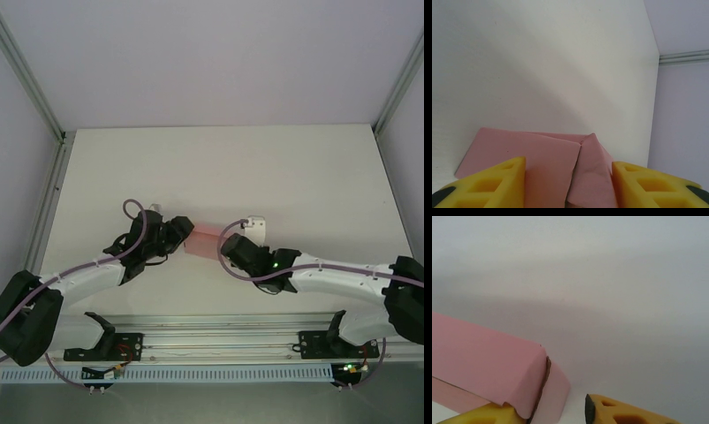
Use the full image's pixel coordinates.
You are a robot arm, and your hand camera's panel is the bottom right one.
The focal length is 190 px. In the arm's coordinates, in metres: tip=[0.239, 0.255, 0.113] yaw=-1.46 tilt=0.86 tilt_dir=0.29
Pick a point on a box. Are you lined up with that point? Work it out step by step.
Box: pixel (470, 357)
Going straight down, the gripper lands at: (576, 407)
Offset right in the image ≈ -0.039 m
Offset up in the image ≈ 0.021 m
Image right, in the arm's axes = (cos(yaw), sin(yaw)) = (cos(-1.46), sin(-1.46)) = (0.111, -0.994)
Image up, in the arm's axes = (-sin(yaw), cos(yaw)) = (0.994, 0.111)
Move = offset right × image right + offset up × image up = -0.039 × (0.111, -0.994) + 0.021 × (0.994, 0.111) = (0.017, 0.041) m
New position = tip + move = (0.239, 0.255) + (0.017, 0.041) = (0.256, 0.296) m
Length of the move = √(0.017² + 0.041²) = 0.044 m
Lined up (within 0.02 m)? 0.044 ≥ 0.02, so no
